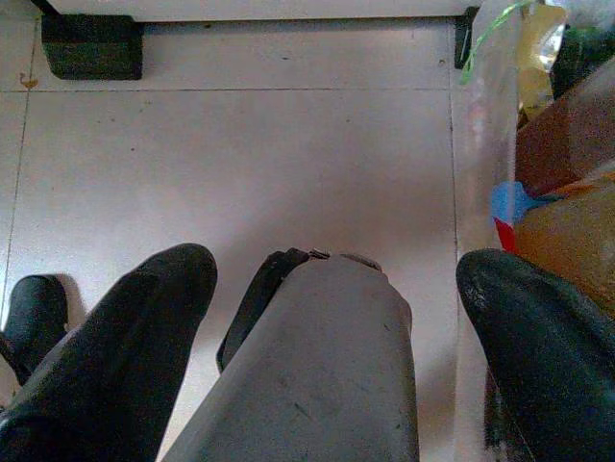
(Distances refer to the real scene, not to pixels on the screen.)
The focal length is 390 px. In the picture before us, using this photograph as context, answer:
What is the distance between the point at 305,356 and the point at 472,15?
2.014 feet

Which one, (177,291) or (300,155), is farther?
(300,155)

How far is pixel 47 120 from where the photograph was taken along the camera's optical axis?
571mm

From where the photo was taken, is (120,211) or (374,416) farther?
(120,211)

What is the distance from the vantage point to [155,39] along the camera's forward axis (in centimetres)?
57.8

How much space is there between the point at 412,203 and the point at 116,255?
1.424ft

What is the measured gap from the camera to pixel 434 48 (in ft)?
1.888

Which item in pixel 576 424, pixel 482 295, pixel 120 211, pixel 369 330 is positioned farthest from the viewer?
pixel 120 211

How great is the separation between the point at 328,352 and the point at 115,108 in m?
0.586

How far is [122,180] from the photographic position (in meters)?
0.565

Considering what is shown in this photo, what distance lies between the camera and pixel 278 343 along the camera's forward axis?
0.111 m

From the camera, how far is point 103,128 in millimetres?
570

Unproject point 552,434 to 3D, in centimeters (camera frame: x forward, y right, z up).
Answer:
(6.7, 4.2, -3.6)

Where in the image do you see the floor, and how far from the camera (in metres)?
(240, 163), 0.574 metres

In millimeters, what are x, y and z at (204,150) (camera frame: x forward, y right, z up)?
(572, -152, 111)

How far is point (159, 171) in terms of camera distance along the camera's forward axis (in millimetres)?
567

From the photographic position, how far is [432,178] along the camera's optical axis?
57.4 centimetres
